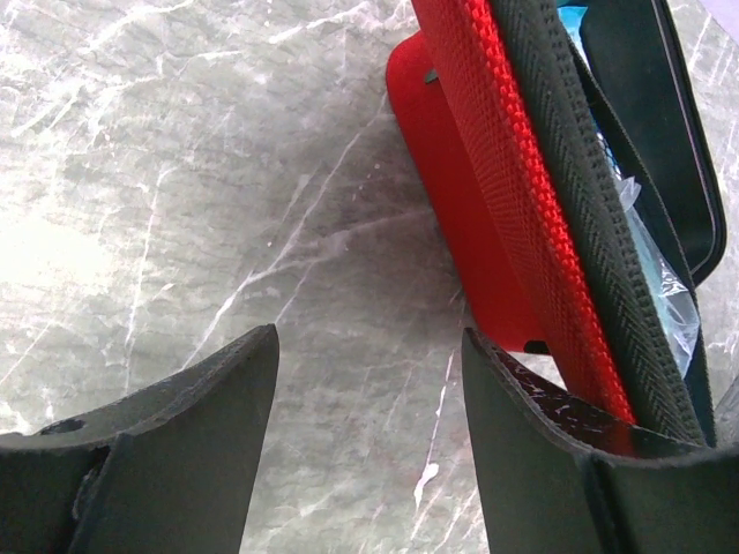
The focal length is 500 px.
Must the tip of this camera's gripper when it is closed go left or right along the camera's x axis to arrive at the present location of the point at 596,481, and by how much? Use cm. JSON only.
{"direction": "right", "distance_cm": 2.5}

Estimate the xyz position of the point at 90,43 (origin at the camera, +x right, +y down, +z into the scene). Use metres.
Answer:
(-0.145, -0.122, 0.264)

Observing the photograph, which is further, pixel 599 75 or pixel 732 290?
pixel 732 290

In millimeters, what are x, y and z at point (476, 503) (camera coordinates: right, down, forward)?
(82, 173, 373)

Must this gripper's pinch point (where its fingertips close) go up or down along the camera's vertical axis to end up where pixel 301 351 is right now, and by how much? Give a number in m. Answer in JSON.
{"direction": "down", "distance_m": 0.028}

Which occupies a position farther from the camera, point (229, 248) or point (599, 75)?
point (599, 75)

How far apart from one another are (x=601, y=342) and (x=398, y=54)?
27.1 centimetres

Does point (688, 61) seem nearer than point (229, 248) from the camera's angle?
No

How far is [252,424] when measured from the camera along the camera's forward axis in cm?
12.4

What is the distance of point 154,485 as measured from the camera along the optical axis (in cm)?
7.4

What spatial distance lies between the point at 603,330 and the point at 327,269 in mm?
212

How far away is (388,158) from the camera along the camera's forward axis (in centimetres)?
35.0

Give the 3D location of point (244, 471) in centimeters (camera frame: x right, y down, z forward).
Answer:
(-3.0, 4.6, 11.8)

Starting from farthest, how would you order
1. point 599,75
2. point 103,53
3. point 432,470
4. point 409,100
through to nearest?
point 599,75 > point 432,470 > point 409,100 > point 103,53

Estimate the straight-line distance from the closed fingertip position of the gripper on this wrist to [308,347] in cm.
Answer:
17.1

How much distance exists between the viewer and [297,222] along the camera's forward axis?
31.5cm

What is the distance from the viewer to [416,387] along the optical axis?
0.352 meters

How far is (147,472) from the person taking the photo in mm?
71

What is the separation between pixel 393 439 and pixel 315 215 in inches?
6.31

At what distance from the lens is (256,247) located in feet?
0.988

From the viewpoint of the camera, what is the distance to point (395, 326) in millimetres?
346

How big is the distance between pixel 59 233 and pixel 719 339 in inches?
25.68

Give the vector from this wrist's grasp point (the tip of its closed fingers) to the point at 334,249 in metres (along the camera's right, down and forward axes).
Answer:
(-0.022, -0.036, 0.177)

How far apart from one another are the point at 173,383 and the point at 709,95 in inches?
27.46

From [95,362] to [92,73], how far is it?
0.150m

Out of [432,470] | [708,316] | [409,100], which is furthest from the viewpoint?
[708,316]

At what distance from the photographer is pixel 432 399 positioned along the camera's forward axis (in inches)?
14.10
